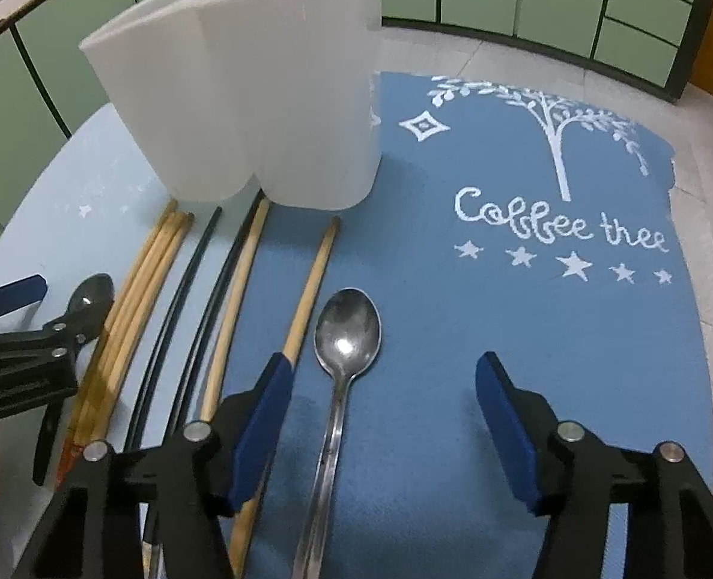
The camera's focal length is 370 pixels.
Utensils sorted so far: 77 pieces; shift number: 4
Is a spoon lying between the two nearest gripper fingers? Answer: Yes, a metal spoon
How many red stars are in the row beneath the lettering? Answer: Five, but they're white, not red
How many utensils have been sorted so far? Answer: 77 pieces
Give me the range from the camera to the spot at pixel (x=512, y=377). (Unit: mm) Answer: 140
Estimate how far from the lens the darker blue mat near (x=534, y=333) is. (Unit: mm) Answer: 148
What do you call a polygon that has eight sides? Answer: An octagon
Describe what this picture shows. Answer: A gripper reaches over a blue surface with a spoon, light wooden and black sticks, and a white two-part container, with a tree design printed to the right.
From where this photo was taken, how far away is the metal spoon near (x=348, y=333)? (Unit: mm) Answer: 151
